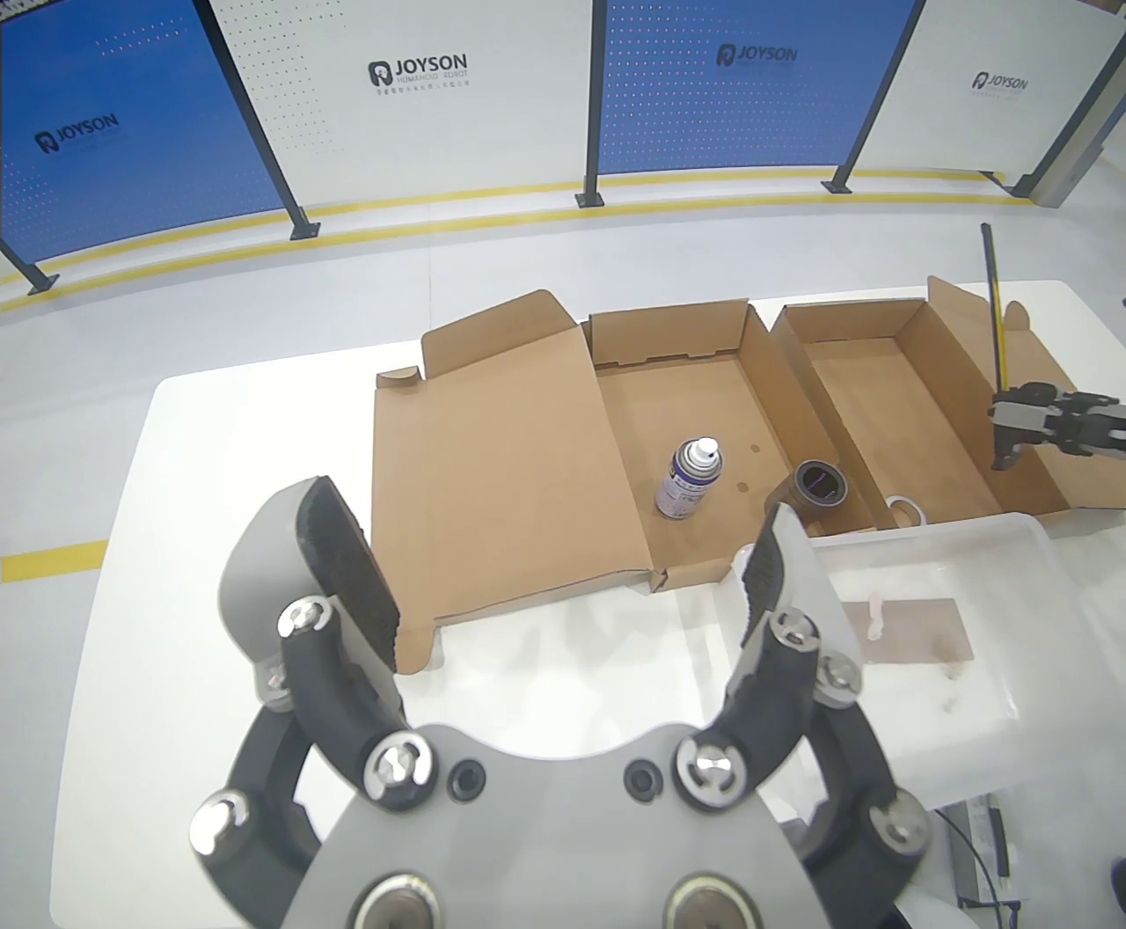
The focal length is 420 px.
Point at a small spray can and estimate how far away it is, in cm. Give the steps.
Location: (698, 463)
Edges: (669, 467), (709, 487)
Apparent size = √((709 - 669)² + (487 - 467)²) = 45 px
Actual size ≈ 4.0 cm
Distance = focal length × actual size / apparent size = 420 × 4.0 / 45 = 37.3 cm
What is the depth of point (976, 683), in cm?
37.4
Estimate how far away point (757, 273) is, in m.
1.854
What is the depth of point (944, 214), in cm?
211.8
